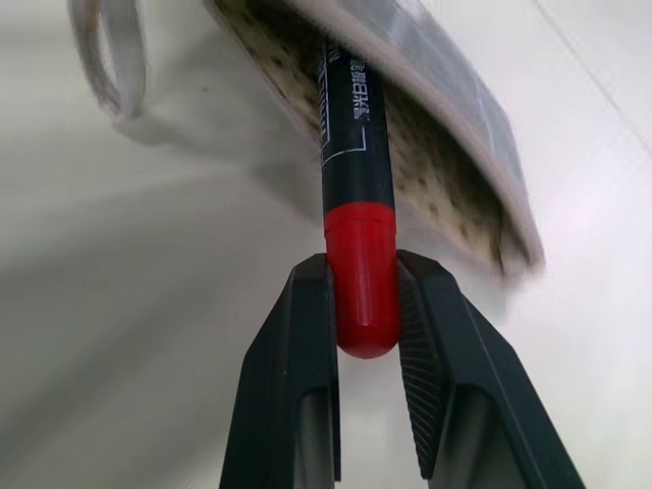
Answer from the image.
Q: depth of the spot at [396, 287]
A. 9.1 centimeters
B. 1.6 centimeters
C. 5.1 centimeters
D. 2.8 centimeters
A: A. 9.1 centimeters
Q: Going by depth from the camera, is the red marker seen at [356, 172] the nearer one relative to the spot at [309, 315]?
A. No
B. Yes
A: A. No
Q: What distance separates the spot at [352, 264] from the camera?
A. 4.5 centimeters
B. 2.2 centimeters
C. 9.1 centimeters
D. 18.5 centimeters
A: C. 9.1 centimeters
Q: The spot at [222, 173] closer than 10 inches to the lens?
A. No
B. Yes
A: B. Yes
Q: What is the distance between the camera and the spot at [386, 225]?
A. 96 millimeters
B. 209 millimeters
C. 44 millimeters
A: A. 96 millimeters
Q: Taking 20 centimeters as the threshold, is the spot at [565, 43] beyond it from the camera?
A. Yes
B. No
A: A. Yes
